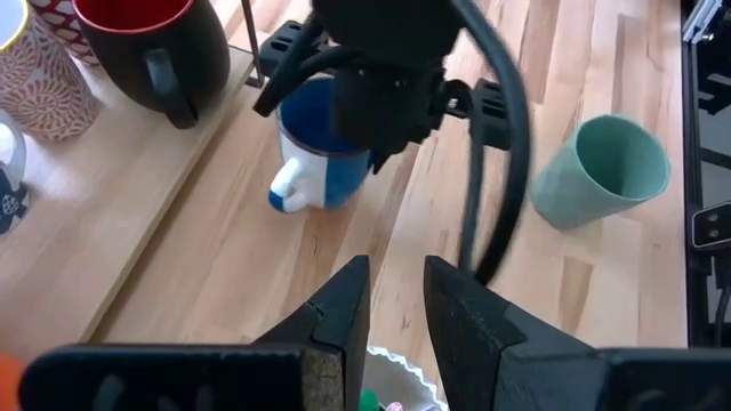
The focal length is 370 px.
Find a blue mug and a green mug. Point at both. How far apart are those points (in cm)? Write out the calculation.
Blue mug: at (323, 171), depth ≈ 28.8 cm
Green mug: at (605, 175), depth ≈ 38.4 cm
Gap across the image ≈ 28.4 cm
Depth gap = 38.4 − 28.8 = 9.6 cm
Distance = √(gap across the image² + depth gap²) = √(28.4² + 9.6²) = 30.0 cm
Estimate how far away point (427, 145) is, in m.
0.427
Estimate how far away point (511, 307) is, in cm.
7.3
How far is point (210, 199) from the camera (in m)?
0.379
